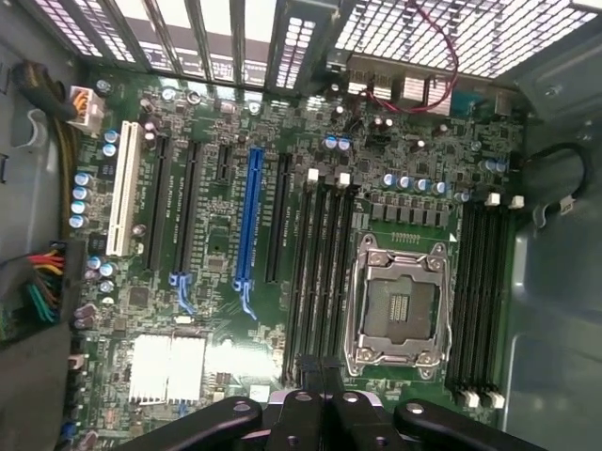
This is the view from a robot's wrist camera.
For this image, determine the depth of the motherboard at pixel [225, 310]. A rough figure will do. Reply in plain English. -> It's roughly 25 centimetres from the lens.
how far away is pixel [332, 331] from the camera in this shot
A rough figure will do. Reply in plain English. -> Depth: 26 centimetres.
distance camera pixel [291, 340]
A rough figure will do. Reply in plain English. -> I'd say 26 centimetres.
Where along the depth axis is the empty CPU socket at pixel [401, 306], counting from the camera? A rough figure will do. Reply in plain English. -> Depth: 27 centimetres.
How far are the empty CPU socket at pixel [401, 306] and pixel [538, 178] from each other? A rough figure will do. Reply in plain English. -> Estimated: 14 centimetres.
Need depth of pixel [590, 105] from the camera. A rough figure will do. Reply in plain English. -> It's about 21 centimetres away.
